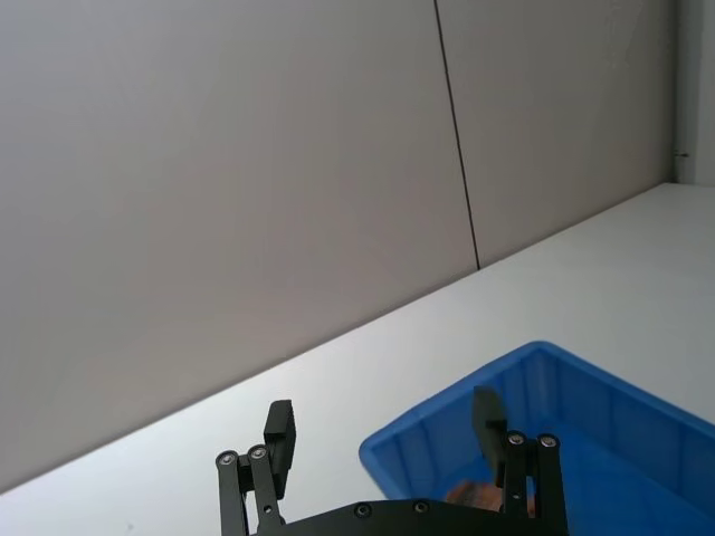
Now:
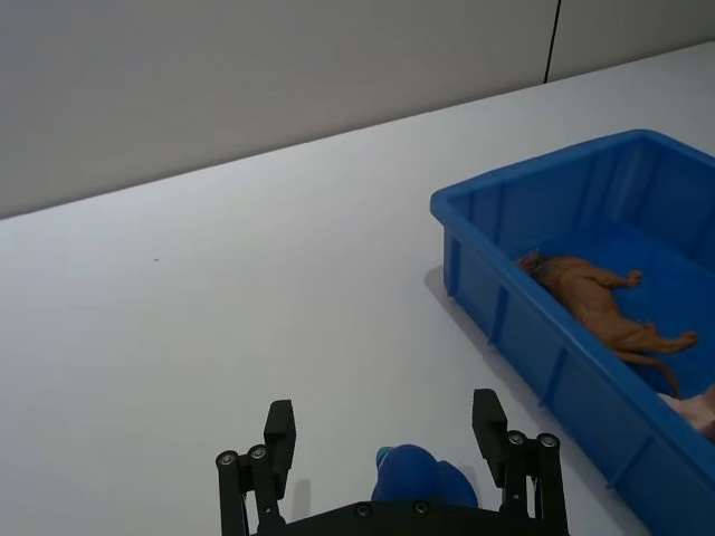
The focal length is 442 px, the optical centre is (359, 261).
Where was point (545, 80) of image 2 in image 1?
[478, 267]
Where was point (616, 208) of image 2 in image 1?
[541, 407]
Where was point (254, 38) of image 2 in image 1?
[213, 300]
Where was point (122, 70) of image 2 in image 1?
[102, 351]
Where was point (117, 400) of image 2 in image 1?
out of view
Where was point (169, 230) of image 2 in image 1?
[144, 491]
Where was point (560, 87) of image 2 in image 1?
[492, 271]
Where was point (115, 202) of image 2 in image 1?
[97, 466]
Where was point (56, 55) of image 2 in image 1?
[46, 353]
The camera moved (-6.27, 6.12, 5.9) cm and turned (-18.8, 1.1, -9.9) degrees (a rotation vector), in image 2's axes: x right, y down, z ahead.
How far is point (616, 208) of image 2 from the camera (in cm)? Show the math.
Same point in image 1: (541, 407)
Lens distortion: small
Corrected for the turn = (541, 407) rotated by (18.8, -1.1, 9.9) degrees = (507, 283)
Parallax in x = 507 - 616 = -109 px
Pixels from centre = 507 - 359 = 148 px
Depth = (focal length × move right - pixels from centre × move ahead) / parallax = (442 × (-6.27) - 148 × 5.9) / (-109) = (-2771.34 - 873.2) / (-109) = -3644.54 / (-109) = 33.4 cm
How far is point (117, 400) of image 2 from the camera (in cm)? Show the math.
Same point in image 1: out of view, so can't triangulate
Estimated depth ≈ 24.9 cm
